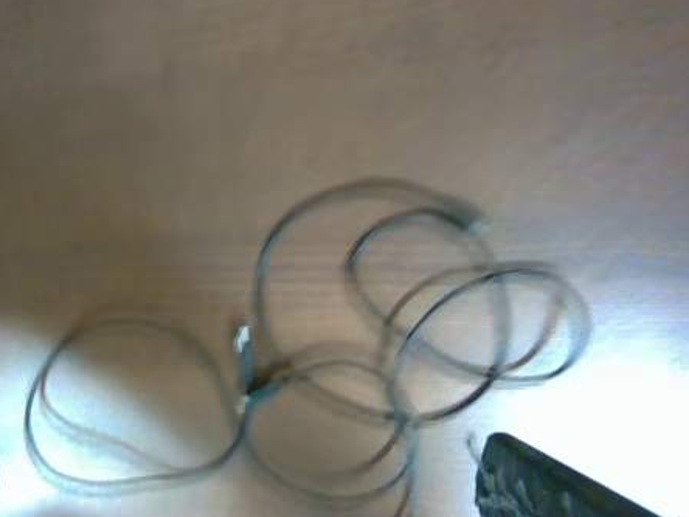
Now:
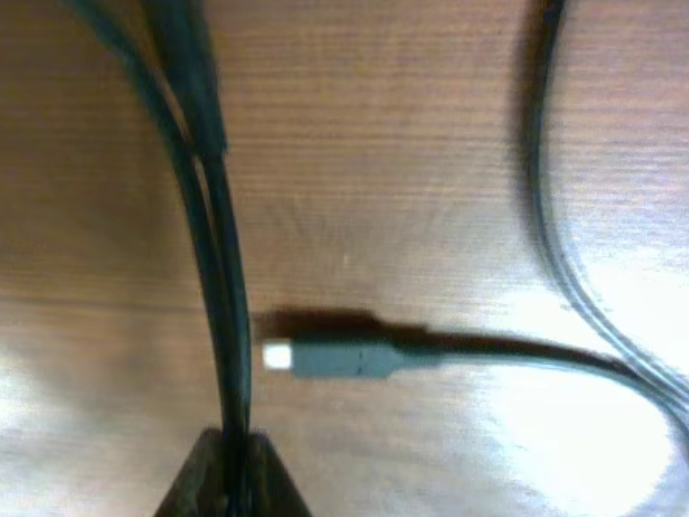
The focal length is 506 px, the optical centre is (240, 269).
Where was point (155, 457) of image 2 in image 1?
[178, 435]
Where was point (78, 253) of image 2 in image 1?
[151, 364]
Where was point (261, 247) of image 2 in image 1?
[204, 361]
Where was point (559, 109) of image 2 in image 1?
[274, 323]
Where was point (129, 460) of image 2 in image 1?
[169, 436]
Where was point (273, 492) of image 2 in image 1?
on the gripper
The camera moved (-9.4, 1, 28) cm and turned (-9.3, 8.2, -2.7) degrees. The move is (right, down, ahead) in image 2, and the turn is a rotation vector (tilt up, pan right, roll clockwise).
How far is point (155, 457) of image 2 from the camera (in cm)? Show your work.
In image 1: (178, 435)
Lens distortion: small
With the camera's turn undone = (178, 435) rotated by (9.3, -8.2, 2.7) degrees = (101, 346)
Disparity in y = 346 - 457 = -111 px
Pixels from centre = 346 - 269 = 77 px
Depth = (focal length * move down - pixels from centre * move ahead) / disparity = (506 * 1 - 77 * 28) / (-111) = (506 - 2156) / (-111) = -1650 / (-111) = 14.9 cm
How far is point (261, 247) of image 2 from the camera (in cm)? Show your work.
In image 1: (204, 361)
Lens distortion: small
With the camera's turn undone = (204, 361) rotated by (9.3, -8.2, 2.7) degrees = (129, 275)
Disparity in x = 129 - 261 = -132 px
Pixels from centre = 129 - 240 = -111 px
Depth = (focal length * move right - pixels from centre * move ahead) / disparity = (506 * (-9.4) - (-111) * 28) / (-132) = (-4756.4 - (-3108)) / (-132) = -1648.4 / (-132) = 12.5 cm
